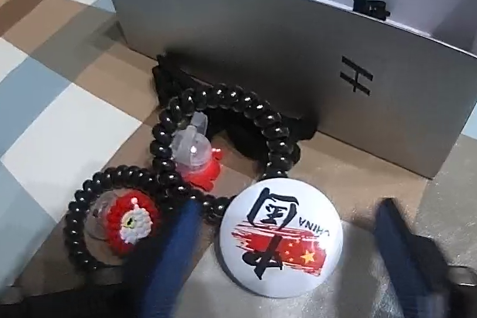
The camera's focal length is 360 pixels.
Prompt: Ignoring the half of the frame that the part of the grey box at (393, 87) is missing from, which half remains to look at, right or left?
Response: Right.

Prompt: Poking the grey box at (393, 87) so it moves away from the image's vertical centre line: left or right side?
Response: Left.

